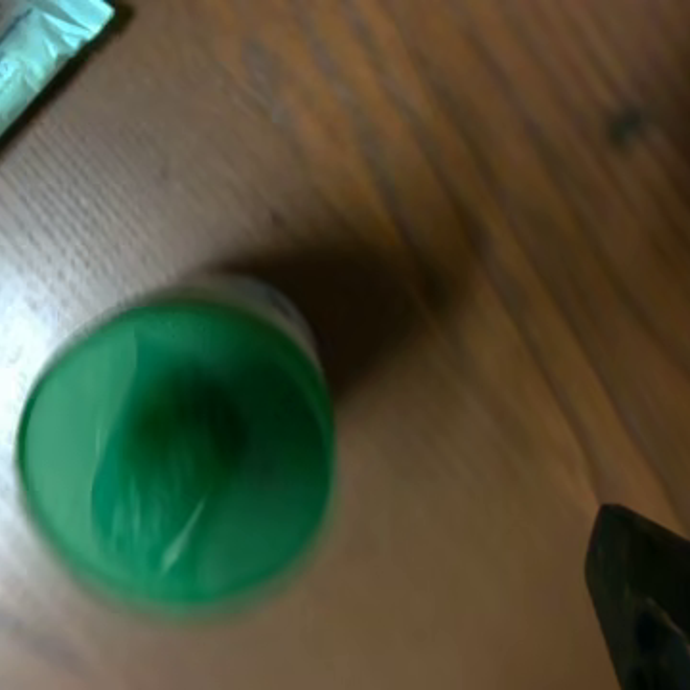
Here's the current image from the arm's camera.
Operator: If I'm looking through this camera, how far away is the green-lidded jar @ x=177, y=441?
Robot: Roughly 115 mm.
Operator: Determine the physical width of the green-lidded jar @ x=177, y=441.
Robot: That'd be about 63 mm.
